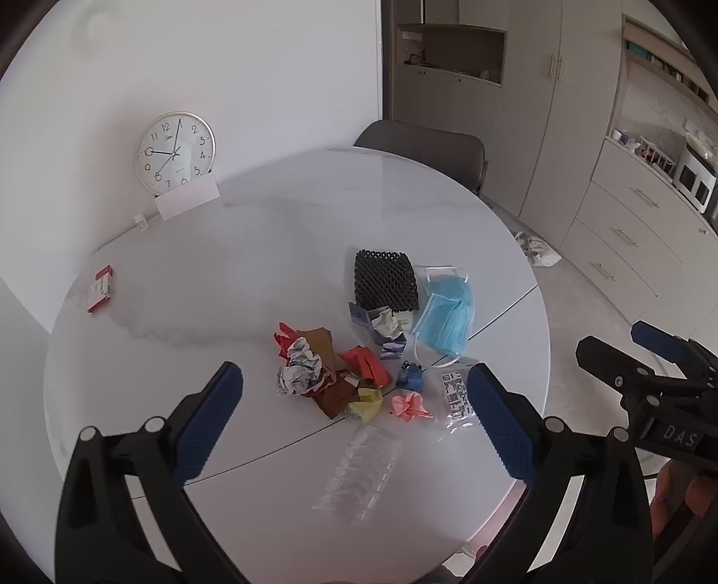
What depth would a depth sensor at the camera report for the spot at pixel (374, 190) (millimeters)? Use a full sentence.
The range from the camera to the spot at pixel (374, 190) is 673 millimetres.
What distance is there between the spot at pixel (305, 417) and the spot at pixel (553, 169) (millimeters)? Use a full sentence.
distance from the spot at pixel (305, 417) to the spot at pixel (553, 169) is roughly 1911 millimetres
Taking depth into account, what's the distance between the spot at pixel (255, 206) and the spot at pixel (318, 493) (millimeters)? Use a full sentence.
The direct distance between the spot at pixel (255, 206) and the spot at pixel (318, 493) works out to 633 millimetres.
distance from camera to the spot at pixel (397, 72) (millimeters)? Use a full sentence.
The distance between the camera and the spot at pixel (397, 72) comes out to 1997 millimetres.
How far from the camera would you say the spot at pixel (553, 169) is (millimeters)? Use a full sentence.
The camera is separated from the spot at pixel (553, 169) by 1306 millimetres.
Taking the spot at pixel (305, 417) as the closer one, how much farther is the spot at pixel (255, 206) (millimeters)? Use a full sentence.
The front-to-back separation from the spot at pixel (305, 417) back to the spot at pixel (255, 206) is 320 millimetres.
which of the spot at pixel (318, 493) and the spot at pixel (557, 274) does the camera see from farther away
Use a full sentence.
Of the spot at pixel (318, 493) and the spot at pixel (557, 274), the one with the larger depth is the spot at pixel (557, 274).
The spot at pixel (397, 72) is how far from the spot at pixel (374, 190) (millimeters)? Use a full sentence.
Measured in 3D, the distance from the spot at pixel (374, 190) to the spot at pixel (397, 72) is 2294 millimetres.
